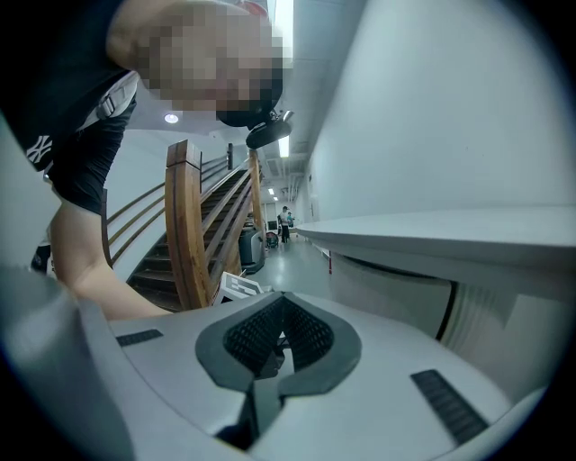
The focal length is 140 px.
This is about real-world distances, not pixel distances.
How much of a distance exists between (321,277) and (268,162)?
340.1 cm

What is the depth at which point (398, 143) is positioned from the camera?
1.864 feet

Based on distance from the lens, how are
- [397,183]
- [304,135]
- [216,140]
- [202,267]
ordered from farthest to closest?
[216,140]
[304,135]
[202,267]
[397,183]

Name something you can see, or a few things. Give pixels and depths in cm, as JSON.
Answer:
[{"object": "wooden staircase", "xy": [193, 224], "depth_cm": 70.0}]

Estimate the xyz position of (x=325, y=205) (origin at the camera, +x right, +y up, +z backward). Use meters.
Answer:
(0.660, 0.401, -2.359)

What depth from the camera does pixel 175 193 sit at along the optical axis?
621 millimetres

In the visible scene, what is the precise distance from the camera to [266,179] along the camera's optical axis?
456.8 centimetres

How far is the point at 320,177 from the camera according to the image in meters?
2.44

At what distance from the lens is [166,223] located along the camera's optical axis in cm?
63.7

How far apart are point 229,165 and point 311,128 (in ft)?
12.62

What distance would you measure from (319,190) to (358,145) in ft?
5.55

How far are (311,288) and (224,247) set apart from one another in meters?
1.13

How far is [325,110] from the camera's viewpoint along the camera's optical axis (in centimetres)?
155.1

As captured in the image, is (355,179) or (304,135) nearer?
(355,179)

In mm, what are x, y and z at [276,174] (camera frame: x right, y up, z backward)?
(-400, 1856, -4471)

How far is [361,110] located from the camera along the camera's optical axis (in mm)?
808

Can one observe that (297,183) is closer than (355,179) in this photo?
No

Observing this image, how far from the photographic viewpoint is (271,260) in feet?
9.15
